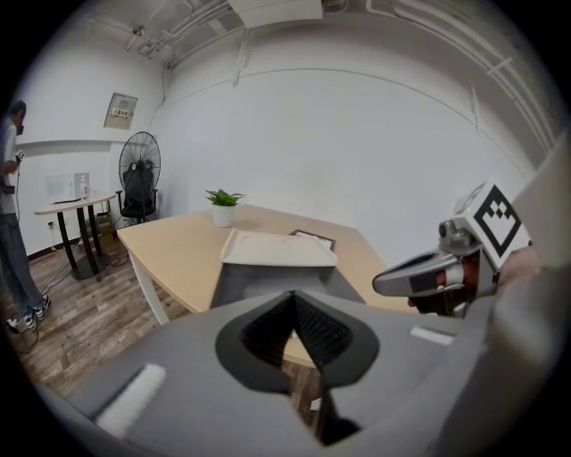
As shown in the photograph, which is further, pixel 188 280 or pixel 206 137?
pixel 206 137

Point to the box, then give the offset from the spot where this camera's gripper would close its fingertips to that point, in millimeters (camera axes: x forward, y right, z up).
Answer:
(277, 250), offset (191, -30, 0)

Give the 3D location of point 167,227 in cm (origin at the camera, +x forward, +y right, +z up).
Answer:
(43.9, -48.8, -0.2)

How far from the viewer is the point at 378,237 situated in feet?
3.273

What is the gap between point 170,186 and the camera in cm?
154.9

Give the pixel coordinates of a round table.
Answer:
(76, 206)

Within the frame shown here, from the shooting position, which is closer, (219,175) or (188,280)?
(188,280)

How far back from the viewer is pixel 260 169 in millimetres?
1136

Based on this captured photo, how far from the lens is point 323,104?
85.9 cm

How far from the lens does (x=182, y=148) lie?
4.435 ft

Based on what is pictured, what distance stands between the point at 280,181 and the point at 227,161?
2.048ft

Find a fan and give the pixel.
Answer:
[138,184]

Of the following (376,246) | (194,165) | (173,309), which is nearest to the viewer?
(173,309)

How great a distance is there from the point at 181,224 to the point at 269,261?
502mm

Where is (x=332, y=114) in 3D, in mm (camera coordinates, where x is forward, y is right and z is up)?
(865, 359, 900)

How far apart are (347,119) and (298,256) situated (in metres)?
1.161

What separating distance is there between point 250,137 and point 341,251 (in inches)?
48.40

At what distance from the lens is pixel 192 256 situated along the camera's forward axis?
31.8cm

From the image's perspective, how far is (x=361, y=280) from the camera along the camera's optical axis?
0.354 meters

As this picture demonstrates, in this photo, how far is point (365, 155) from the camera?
0.883 m
